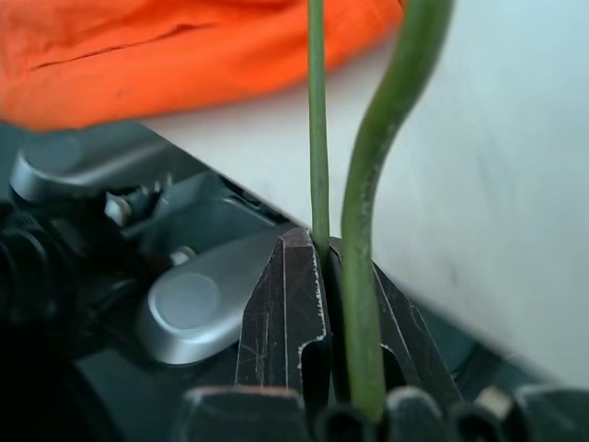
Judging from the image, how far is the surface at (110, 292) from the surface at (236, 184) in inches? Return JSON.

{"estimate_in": 9.3}

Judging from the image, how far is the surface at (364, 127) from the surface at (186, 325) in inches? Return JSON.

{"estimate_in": 11.8}

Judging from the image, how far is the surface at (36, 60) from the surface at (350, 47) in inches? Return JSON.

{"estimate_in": 7.7}

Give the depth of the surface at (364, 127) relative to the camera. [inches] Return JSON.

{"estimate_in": 2.5}

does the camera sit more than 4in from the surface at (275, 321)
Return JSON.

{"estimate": false}

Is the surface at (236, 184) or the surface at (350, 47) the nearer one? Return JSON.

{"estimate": "surface at (350, 47)"}

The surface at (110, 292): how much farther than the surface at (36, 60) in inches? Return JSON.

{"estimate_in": 5.3}

